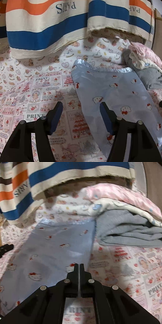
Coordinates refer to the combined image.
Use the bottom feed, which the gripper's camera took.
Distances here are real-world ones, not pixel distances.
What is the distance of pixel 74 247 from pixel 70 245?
0.045 feet

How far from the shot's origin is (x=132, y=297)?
0.093m

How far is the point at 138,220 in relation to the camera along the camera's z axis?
0.530 ft

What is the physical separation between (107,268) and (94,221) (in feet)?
0.605

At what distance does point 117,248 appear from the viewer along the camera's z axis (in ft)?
0.634

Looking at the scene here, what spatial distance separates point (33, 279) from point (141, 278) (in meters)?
0.243

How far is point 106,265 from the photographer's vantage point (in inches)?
6.41

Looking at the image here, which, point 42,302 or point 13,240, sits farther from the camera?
point 13,240

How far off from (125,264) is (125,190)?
20.5 cm

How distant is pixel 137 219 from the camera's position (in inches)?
6.36

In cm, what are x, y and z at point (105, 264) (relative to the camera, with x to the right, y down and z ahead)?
(5.7, 4.9, 16.6)

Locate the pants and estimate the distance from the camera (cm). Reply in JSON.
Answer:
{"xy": [49, 256], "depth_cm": 19.0}

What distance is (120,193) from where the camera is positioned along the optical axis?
0.161 meters

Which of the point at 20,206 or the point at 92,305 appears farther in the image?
the point at 20,206

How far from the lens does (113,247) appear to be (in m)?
0.198

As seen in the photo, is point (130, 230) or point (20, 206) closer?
point (130, 230)

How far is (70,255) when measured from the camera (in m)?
0.203

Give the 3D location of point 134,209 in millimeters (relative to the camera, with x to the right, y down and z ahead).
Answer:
(149, -95, 161)
